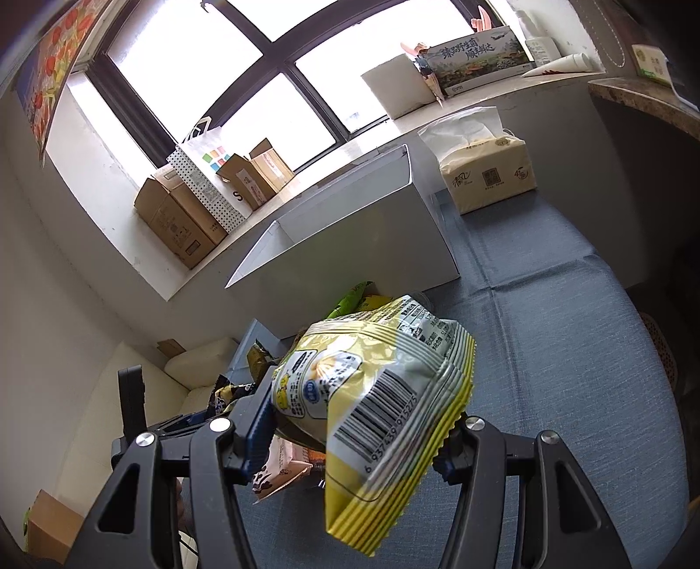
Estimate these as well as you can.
Prompt: In three-dimensional space, how far apart are the point at (370, 473) and the point at (204, 353)? No need to be exact. Say it as you would aloud.
Response: One hundred seven centimetres.

Prompt: quick q: the point at (204, 353) farther from cam than the point at (317, 189)?
Response: Yes.

Prompt: From this vantage point, how far off is the point at (154, 412)? No need to be exact. Say it as you would aloud.
Response: Ninety-eight centimetres.

Prompt: Compared with the point at (503, 218), is the point at (194, 242) farther from the camera?
Response: Yes.

Prompt: Could you estimate how far the point at (370, 473) is from the camera? No need to be exact. Say it as you would aloud.
Response: Six centimetres.

Prompt: Work out how far the point at (340, 378) is from the camera's viewpoint. No need to be exact. Say it as you would aloud.
Response: Eight centimetres.

